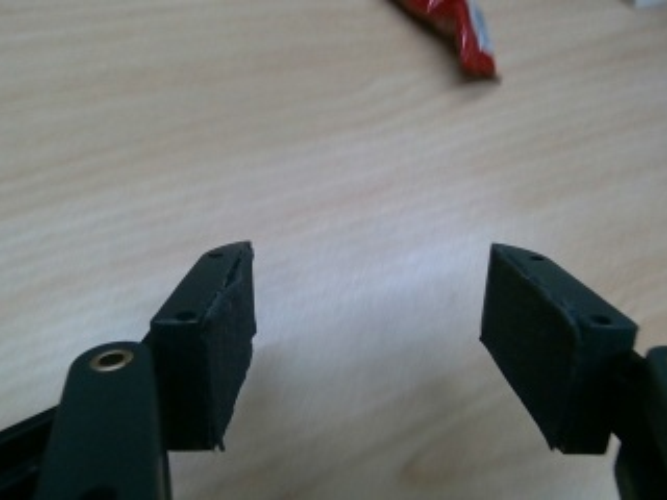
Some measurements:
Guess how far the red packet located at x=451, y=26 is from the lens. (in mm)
Roughly 189 mm from the viewpoint.
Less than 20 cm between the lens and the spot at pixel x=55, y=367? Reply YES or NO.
YES
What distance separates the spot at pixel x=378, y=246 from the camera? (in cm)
13.7 cm.
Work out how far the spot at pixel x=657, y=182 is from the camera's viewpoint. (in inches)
It's about 6.2 in away.
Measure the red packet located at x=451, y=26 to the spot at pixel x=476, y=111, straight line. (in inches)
Estimated: 1.7 in.
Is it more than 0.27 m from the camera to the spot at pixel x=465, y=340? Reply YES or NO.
NO
